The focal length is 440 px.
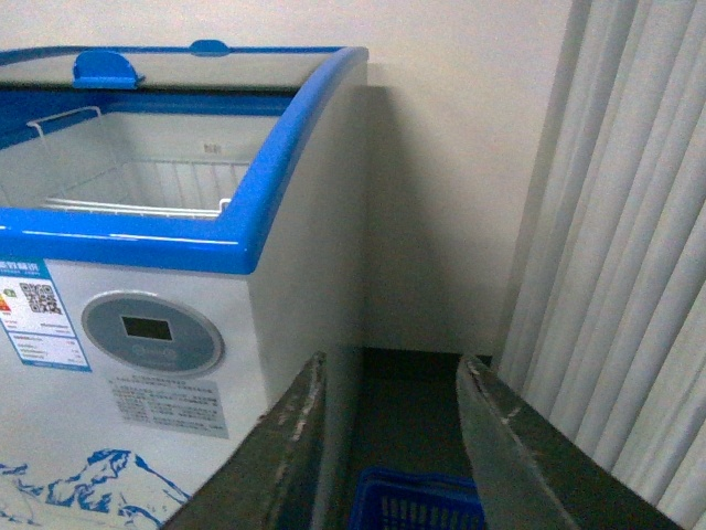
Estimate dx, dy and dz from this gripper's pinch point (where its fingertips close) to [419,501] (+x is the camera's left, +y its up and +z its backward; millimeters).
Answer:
(-95, -335, -574)

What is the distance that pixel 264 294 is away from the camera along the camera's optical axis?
301 millimetres

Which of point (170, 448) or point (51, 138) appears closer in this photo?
point (170, 448)

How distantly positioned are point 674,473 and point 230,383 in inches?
16.19

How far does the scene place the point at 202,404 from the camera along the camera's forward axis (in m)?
0.336

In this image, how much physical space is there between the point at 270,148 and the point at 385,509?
60.7 centimetres

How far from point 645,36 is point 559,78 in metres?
0.183

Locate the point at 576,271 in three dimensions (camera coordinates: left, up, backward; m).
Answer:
(-0.295, -0.001, -0.577)

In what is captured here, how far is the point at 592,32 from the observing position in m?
0.528

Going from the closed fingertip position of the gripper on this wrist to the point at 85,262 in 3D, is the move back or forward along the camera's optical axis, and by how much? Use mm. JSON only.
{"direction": "forward", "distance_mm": 181}

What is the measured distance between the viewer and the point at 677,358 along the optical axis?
1.298ft

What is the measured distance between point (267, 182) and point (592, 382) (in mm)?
481

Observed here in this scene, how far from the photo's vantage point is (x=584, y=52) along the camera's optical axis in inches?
21.40

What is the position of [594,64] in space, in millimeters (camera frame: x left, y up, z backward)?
(-295, 252, -533)

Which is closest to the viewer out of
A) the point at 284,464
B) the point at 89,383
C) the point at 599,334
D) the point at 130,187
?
the point at 284,464

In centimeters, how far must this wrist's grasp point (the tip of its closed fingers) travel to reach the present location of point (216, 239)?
18.8

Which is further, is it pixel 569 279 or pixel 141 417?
pixel 569 279

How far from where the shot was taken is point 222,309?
282mm

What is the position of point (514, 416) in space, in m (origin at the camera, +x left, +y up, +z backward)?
(-0.028, -0.025, -0.076)

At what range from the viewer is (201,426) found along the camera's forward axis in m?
0.351

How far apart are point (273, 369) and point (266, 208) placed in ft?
0.406

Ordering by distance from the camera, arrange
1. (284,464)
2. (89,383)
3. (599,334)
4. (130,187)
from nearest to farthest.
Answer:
(284,464) → (89,383) → (599,334) → (130,187)

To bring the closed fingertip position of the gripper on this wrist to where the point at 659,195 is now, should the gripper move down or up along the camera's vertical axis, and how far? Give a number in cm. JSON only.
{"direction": "up", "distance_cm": 9.4}

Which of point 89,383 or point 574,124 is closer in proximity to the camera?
point 89,383

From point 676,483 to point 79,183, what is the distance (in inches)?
32.73

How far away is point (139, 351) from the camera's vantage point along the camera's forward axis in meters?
0.317

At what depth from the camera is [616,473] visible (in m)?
0.502
